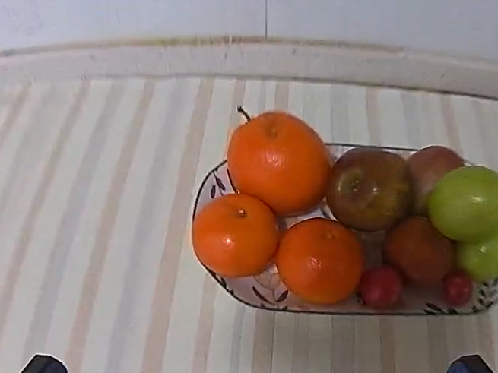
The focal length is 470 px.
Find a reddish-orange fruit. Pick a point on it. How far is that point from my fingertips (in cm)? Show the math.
Where the fingertips would meet: pixel (254, 344), depth: about 13.1 cm
Reddish-orange fruit: pixel (236, 232), depth: about 32.4 cm
Forward = object depth - fingertip depth = 32.4 - 13.1 = 19.3 cm
Right of the fingertips: about -1.3 cm
Down from the fingertips: about -2.8 cm
Total distance = sqrt(forward^2 + right^2 + down^2) = sqrt(19.3^2 + (-1.3)^2 + (-2.8)^2) = 19.5 cm
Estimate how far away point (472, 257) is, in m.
0.328
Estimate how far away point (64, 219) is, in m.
0.408
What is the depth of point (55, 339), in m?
0.349
